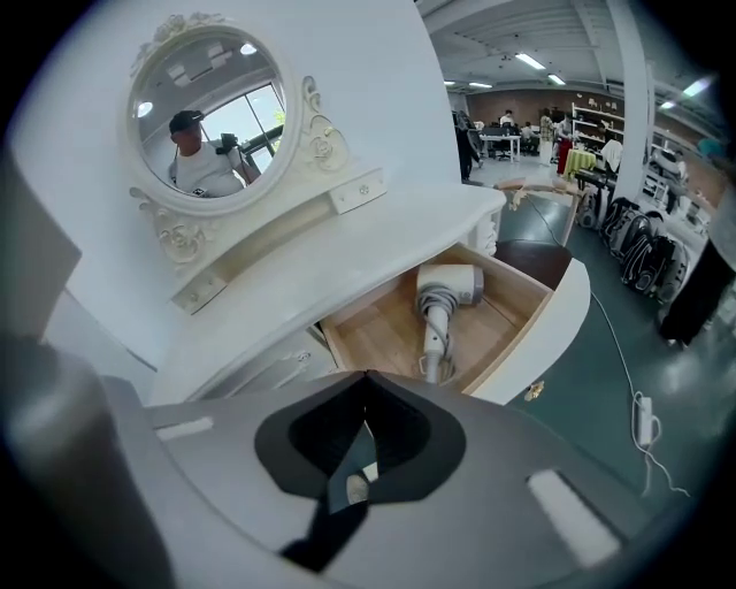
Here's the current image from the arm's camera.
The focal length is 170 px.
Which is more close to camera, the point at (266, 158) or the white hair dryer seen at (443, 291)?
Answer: The white hair dryer seen at (443, 291)
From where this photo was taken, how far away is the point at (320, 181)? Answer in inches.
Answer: 19.4 inches
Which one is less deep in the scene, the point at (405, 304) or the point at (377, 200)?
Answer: The point at (405, 304)
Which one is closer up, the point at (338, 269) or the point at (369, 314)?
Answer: The point at (338, 269)
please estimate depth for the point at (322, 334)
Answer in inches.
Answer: 12.4 inches
